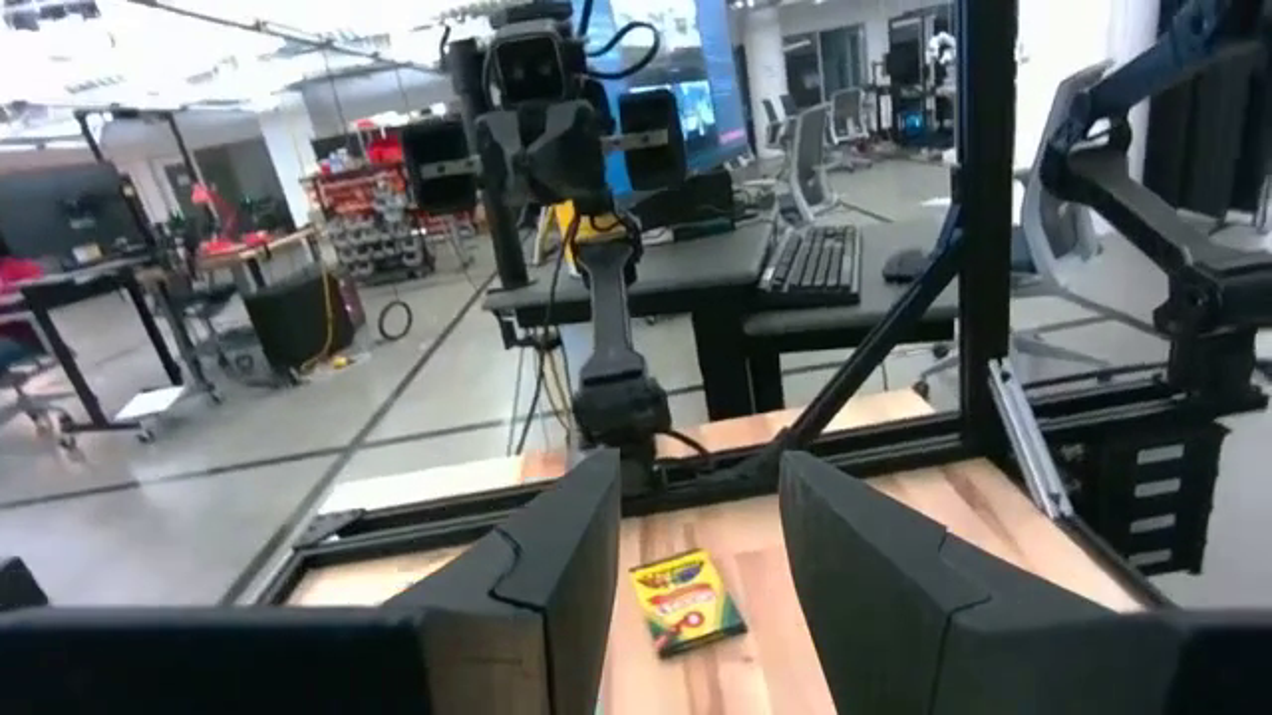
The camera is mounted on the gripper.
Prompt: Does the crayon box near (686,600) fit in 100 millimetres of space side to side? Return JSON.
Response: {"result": true}

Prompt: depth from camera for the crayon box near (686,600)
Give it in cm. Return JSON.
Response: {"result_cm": 53.0}

